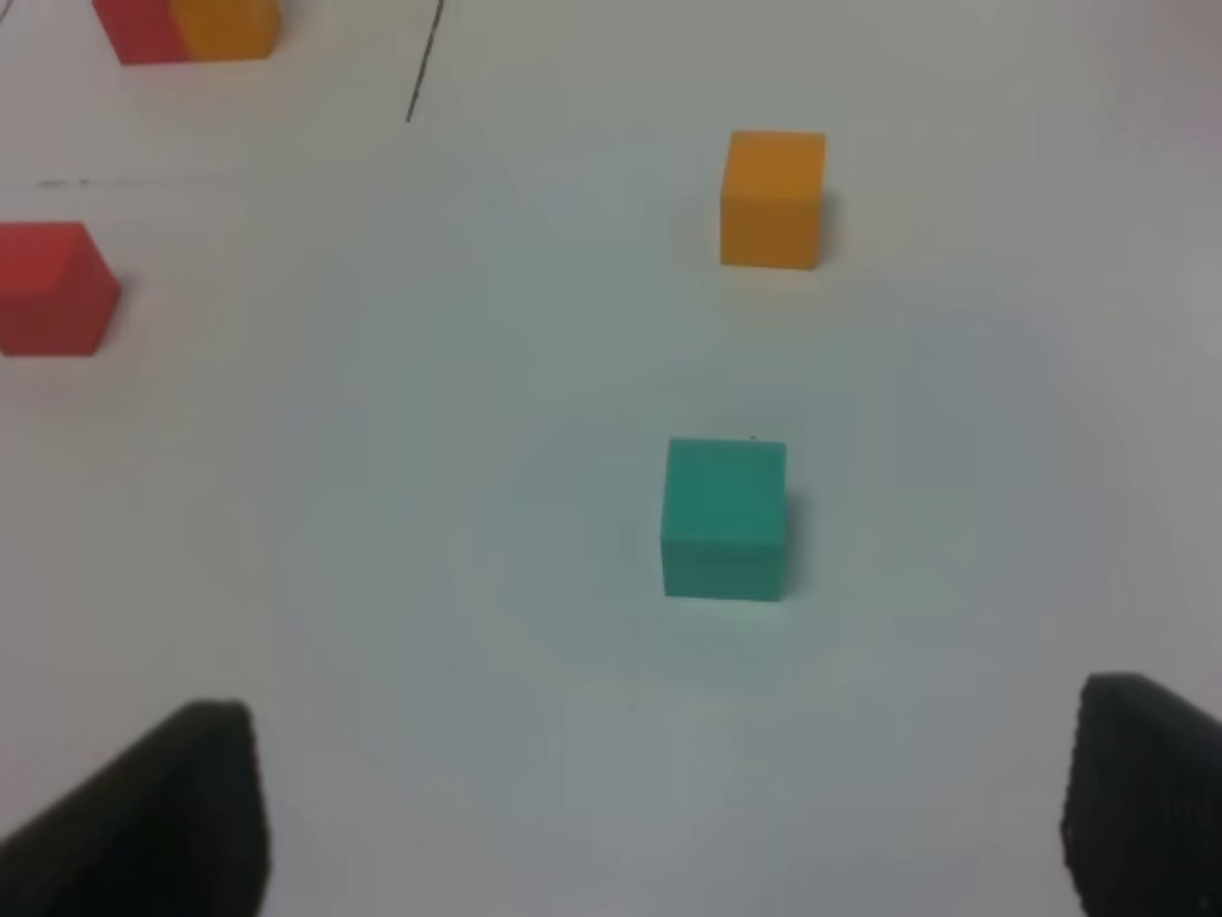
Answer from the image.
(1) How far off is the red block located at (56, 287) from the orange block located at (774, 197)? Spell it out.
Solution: Twelve inches
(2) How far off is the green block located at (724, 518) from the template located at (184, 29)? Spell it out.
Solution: Seventeen inches
